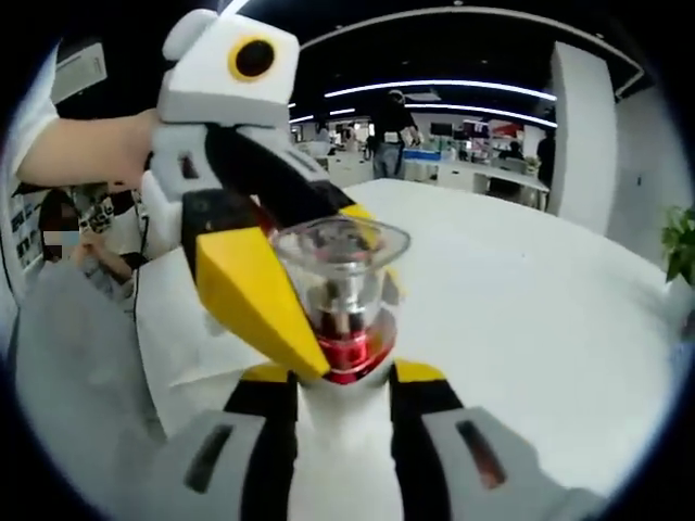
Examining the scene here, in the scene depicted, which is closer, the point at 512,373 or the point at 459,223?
the point at 512,373

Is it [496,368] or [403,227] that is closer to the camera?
[496,368]

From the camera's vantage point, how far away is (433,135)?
4345mm

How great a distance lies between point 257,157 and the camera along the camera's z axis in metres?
0.108

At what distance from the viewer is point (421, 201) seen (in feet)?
2.379

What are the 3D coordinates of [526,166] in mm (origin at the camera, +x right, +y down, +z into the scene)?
(2730, -1409, 2425)

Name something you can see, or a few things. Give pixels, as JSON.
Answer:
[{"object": "grey cloth", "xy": [76, 368]}]

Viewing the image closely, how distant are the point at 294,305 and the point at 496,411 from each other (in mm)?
209

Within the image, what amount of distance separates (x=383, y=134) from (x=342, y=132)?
9.320 feet

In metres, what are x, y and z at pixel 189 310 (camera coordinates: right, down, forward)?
(-0.235, 0.077, 0.278)

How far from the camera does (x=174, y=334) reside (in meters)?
0.232

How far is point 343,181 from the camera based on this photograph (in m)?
2.930

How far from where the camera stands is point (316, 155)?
3.233m

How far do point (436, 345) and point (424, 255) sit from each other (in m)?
0.208

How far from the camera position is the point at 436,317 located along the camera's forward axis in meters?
0.258

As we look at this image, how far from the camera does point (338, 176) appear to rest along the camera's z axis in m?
2.952

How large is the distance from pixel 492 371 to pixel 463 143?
16.242 ft

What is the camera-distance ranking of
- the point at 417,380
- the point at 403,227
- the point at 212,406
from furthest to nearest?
the point at 403,227 > the point at 212,406 > the point at 417,380
